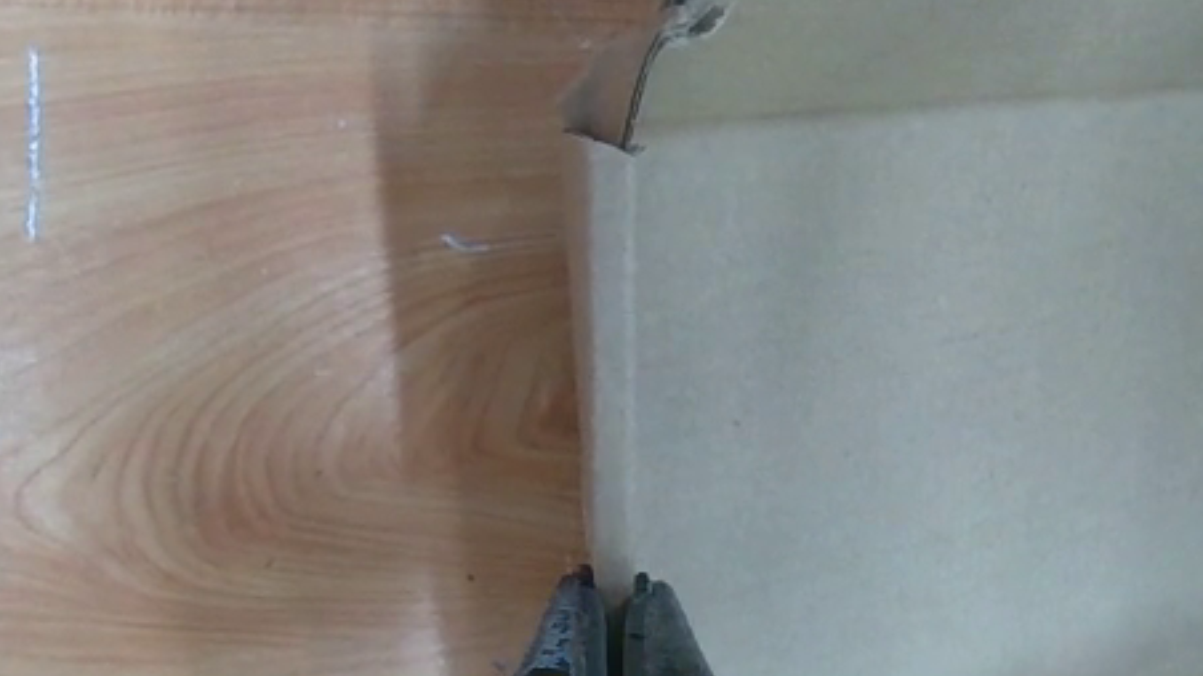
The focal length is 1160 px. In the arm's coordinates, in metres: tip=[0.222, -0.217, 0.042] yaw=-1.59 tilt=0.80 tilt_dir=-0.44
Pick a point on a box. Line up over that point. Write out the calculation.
Box: at (1105, 139)
Going straight down, the gripper lands at: (537, 548)
Error right in the image: about 0.094 m
Error up in the image: about 0.066 m
Image right, in the arm's axes = (cos(yaw), sin(yaw)) = (cos(-1.59), sin(-1.59)) = (-0.019, -1.000)
Image up, in the arm's axes = (-sin(yaw), cos(yaw)) = (1.000, -0.019)
Move = error right * image right + error up * image up = 0.094 * (-0.019, -1.000) + 0.066 * (1.000, -0.019) = (0.064, -0.095) m
Target = tip + move = (0.222, -0.217) + (0.064, -0.095) = (0.286, -0.312) m
Length of the move = sqrt(0.064^2 + (-0.095)^2) = 0.115 m
Lined up before moving (within 0.02 m)? 0.115 >= 0.02, so no
